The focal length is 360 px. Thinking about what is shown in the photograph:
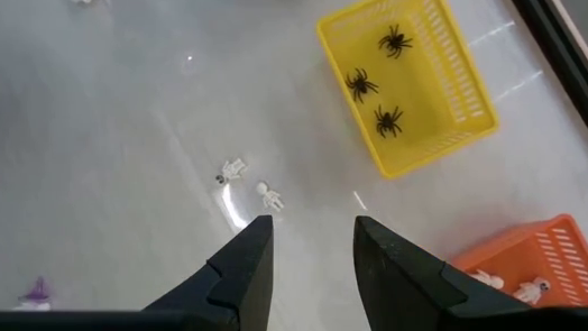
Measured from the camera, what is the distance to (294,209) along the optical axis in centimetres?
37.4

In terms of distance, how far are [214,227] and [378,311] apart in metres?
0.30

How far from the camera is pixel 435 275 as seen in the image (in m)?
0.07

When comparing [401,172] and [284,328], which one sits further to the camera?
[284,328]

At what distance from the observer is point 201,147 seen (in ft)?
1.23

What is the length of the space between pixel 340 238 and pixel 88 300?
268mm

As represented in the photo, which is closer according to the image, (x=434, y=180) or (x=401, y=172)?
(x=401, y=172)

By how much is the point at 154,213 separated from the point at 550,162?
1.336ft

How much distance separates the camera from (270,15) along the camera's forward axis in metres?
0.38

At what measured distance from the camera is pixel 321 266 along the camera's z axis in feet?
1.22

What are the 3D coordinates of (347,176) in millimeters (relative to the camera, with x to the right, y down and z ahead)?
(54, 12, 375)

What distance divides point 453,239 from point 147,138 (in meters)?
0.33

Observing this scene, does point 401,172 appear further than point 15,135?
No

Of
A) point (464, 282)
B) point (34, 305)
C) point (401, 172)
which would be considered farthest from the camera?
point (34, 305)

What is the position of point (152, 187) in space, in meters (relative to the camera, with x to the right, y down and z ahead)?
(-0.145, 0.023, 0.374)

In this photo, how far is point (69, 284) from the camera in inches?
14.58

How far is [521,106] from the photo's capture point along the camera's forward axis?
0.38 m

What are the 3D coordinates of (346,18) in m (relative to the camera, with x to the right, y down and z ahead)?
(0.046, -0.131, 0.332)

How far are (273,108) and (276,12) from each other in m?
0.10

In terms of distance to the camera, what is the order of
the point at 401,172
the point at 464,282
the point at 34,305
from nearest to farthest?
the point at 464,282 < the point at 401,172 < the point at 34,305

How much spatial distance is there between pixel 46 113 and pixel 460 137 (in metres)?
0.41

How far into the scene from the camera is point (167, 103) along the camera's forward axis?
37.6cm

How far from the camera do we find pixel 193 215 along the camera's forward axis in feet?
1.22
